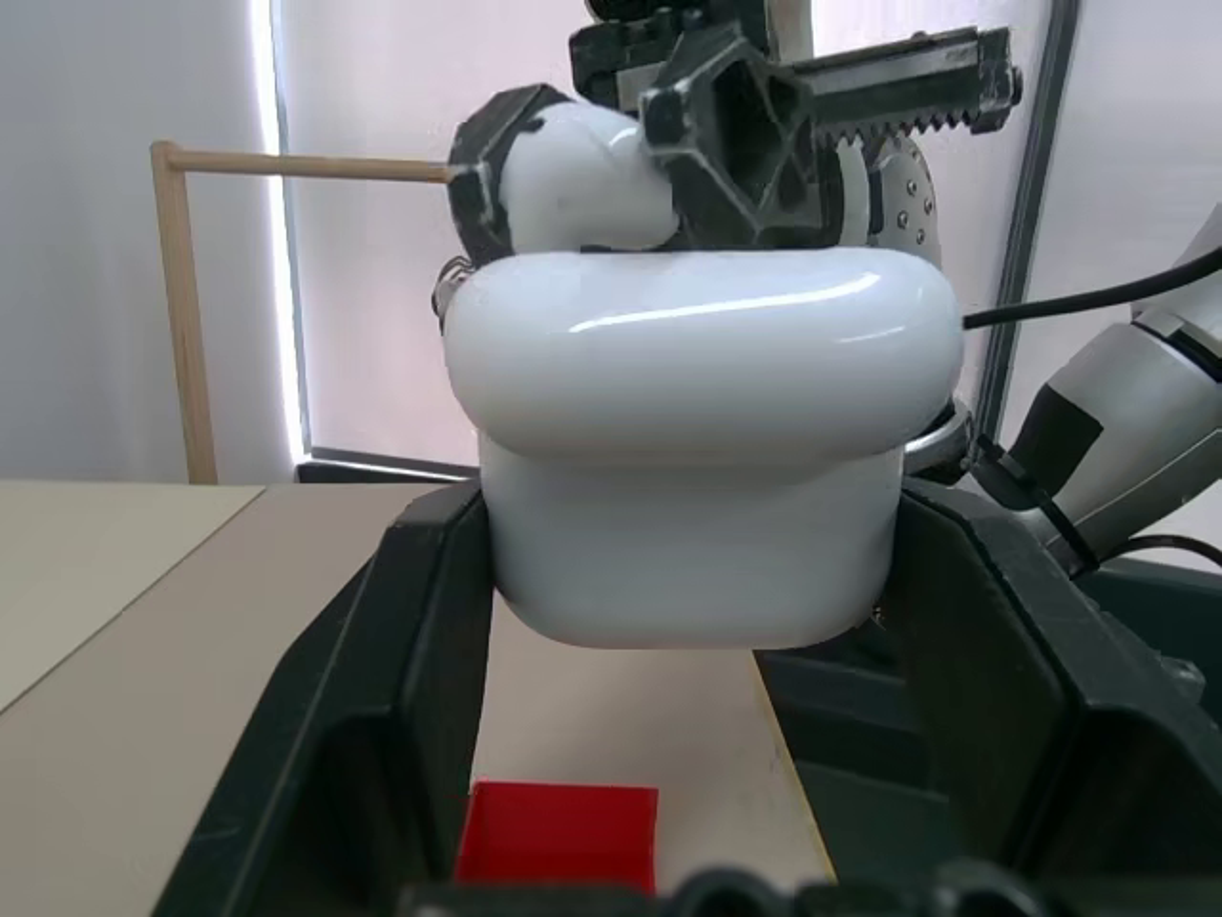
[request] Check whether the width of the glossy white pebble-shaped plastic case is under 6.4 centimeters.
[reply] Yes
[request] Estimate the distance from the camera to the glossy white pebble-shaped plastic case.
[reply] 7.3 centimeters
